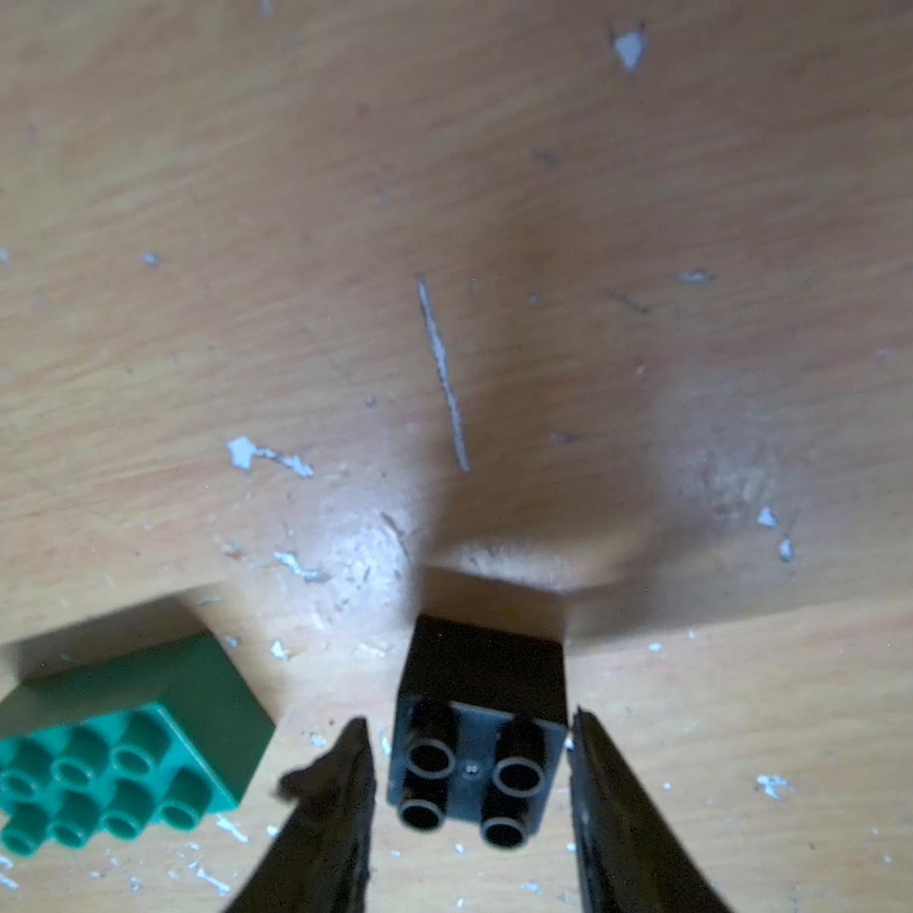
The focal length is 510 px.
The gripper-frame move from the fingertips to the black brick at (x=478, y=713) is 0.1 inches to the right, 0.4 inches up and 0.1 inches back.
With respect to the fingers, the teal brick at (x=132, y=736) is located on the left.
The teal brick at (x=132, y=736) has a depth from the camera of 4.0 inches.
